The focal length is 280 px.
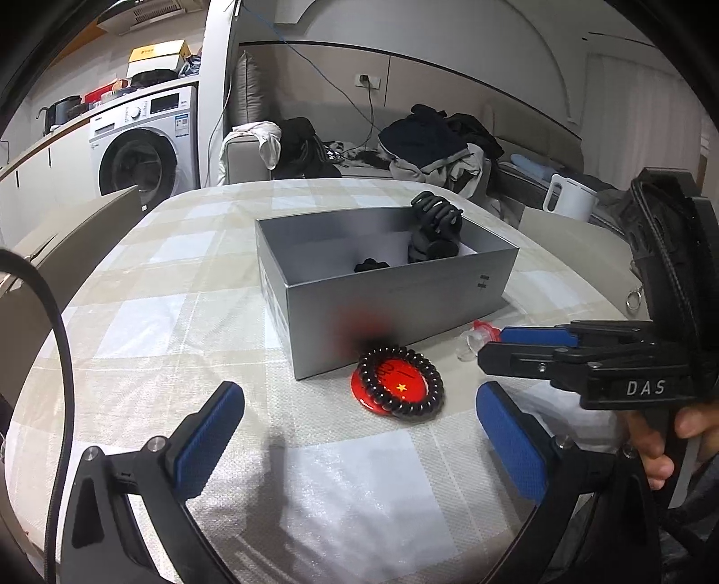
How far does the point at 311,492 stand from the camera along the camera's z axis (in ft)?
0.34

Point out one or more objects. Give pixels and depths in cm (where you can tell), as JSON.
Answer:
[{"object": "bead bracelet", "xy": [399, 381]}, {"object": "grey box", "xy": [395, 291], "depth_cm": 15.0}, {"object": "desk", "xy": [171, 314], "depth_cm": 18.7}]

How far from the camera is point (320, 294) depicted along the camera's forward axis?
0.13 m

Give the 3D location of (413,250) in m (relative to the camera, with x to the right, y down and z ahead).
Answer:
(0.051, -0.053, 0.254)

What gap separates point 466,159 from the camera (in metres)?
1.20

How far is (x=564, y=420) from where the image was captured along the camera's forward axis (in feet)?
0.45

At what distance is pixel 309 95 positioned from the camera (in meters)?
1.36

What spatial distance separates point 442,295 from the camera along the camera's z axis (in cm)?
17.3

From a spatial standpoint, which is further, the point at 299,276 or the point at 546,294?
the point at 546,294

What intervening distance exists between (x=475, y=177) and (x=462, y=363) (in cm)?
138.5

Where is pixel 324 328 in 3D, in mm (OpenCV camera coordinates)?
(-18, 11, 141)

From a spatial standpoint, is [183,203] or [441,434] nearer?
[441,434]

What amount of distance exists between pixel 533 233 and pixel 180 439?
0.57 m

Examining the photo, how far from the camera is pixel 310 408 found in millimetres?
141

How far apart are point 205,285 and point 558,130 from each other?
3291mm

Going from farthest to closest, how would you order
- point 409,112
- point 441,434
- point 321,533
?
point 409,112, point 441,434, point 321,533

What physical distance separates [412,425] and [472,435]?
3.6 cm

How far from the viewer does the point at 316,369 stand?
15.7cm
